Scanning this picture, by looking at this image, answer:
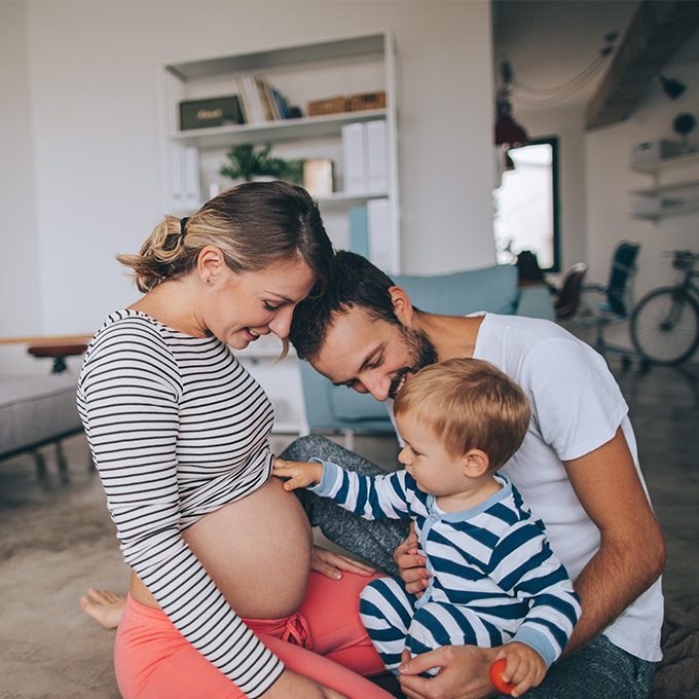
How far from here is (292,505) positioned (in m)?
1.01

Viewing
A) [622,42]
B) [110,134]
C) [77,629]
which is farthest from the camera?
[622,42]

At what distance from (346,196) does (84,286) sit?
2.16 m

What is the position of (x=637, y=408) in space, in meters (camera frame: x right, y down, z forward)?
(1.92, 0.39, 3.68)

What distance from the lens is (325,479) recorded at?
1.11m

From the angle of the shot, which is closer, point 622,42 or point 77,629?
point 77,629

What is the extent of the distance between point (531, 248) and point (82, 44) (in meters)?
5.89

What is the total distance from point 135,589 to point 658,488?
205cm

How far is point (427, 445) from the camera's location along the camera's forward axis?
2.98ft

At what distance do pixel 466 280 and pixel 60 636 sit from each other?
71.3 inches

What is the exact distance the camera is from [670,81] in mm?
5691

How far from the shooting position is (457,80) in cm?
344

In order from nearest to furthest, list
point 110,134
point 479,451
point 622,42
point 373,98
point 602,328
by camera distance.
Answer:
point 479,451 → point 373,98 → point 110,134 → point 622,42 → point 602,328

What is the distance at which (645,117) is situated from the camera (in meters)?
6.26

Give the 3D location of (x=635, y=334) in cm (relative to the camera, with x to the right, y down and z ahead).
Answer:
(303, -16, 585)

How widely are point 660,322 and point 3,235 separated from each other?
596cm

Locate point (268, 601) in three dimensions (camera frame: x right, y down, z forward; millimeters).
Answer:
(-137, 429, 938)

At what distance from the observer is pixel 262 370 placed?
3633 millimetres

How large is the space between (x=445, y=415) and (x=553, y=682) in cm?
41

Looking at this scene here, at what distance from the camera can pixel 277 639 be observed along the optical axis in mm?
905

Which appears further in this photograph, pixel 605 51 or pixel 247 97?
pixel 605 51

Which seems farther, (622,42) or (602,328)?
(602,328)

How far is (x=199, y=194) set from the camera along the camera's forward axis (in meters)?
3.54
